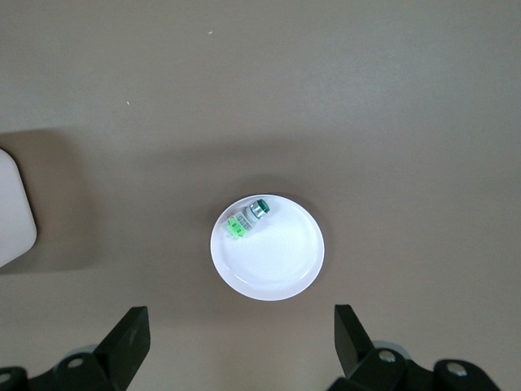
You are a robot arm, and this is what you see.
Q: left or right for the pink plate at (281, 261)
A: right
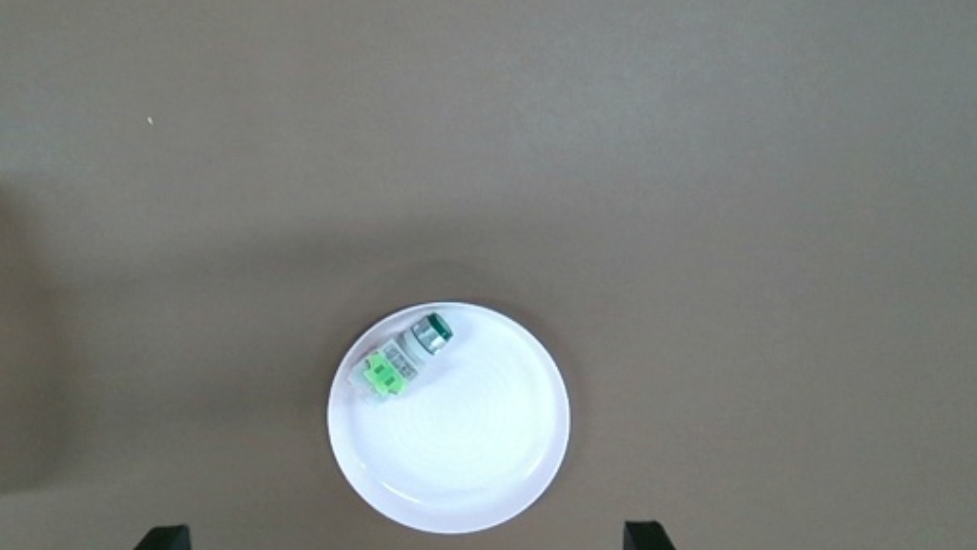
Q: left or right for the pink plate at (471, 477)
A: right
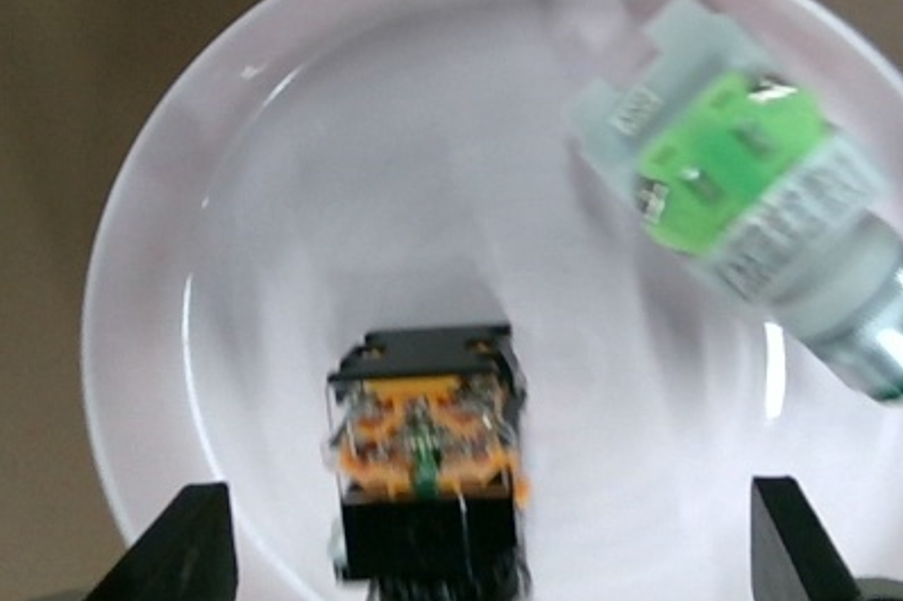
Q: left or right for the pink plate at (275, 150)
A: left
